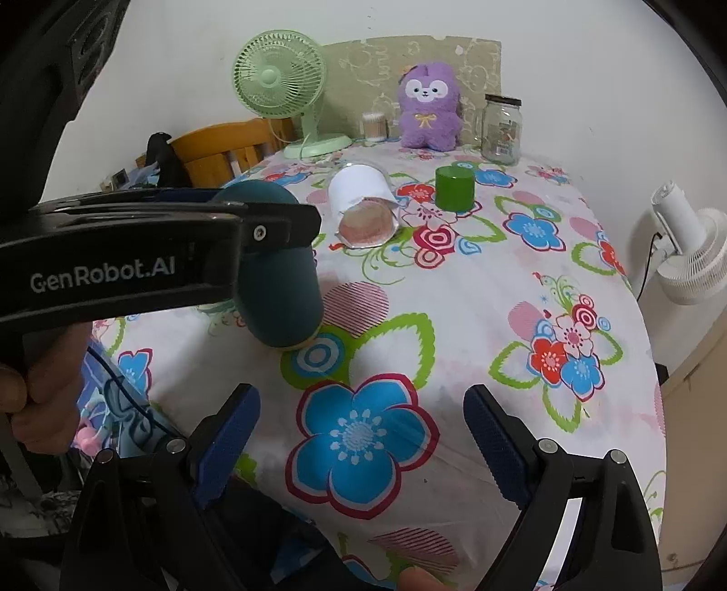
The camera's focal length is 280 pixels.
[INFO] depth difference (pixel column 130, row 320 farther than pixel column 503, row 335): 62 millimeters
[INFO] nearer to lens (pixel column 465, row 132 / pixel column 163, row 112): pixel column 465, row 132
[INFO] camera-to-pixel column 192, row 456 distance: 62 millimeters
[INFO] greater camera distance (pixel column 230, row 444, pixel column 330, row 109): pixel column 330, row 109
